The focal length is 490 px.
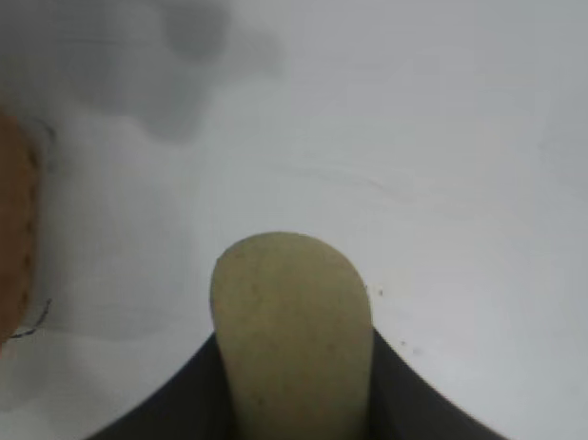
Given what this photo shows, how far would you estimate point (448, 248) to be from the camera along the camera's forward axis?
29.9 cm

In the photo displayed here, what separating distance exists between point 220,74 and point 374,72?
0.092m

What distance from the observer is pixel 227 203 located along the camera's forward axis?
11.75 inches

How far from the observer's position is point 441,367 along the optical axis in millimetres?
305

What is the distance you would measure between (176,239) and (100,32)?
0.131 metres

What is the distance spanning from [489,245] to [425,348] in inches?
2.92

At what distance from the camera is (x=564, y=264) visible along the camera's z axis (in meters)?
0.300

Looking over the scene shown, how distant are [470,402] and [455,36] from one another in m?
0.223

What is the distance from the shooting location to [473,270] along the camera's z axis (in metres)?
0.300

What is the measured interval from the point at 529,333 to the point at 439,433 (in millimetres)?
269

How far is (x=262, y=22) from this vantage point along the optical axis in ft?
0.950

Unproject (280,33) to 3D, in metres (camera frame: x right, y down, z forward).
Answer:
(-0.008, -0.111, 0.290)

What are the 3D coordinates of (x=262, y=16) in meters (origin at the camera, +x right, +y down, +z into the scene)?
(-0.019, -0.121, 0.289)

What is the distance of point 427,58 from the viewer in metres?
0.291

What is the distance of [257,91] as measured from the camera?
293mm

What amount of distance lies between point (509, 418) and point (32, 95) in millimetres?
352

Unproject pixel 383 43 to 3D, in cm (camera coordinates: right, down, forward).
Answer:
(5.3, -10.5, 29.0)

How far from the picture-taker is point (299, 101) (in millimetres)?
293
